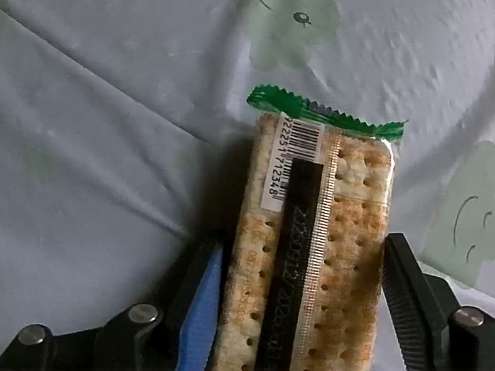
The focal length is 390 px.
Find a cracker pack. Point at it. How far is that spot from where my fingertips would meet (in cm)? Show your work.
Where the fingertips would meet: pixel (307, 245), depth: about 12.9 cm
Cracker pack: pixel (299, 311), depth: about 9.8 cm
Forward = object depth - fingertip depth = 9.8 - 12.9 = -3.1 cm
Right of the fingertips: about -0.2 cm
Down from the fingertips: about 1.0 cm
Straight-line distance = sqrt(forward^2 + right^2 + down^2) = sqrt((-3.1)^2 + (-0.2)^2 + 1.0^2) = 3.3 cm
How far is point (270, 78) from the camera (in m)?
0.147
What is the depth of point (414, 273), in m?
0.094
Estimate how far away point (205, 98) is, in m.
0.136
